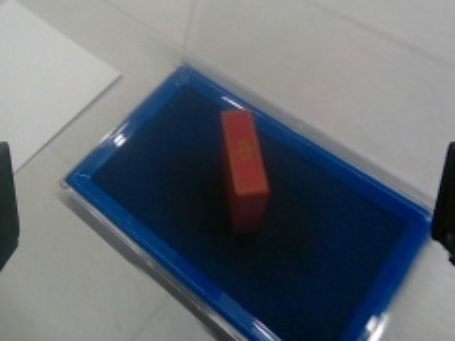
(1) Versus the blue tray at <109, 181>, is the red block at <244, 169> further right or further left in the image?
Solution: right
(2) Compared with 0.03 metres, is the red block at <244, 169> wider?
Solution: No.
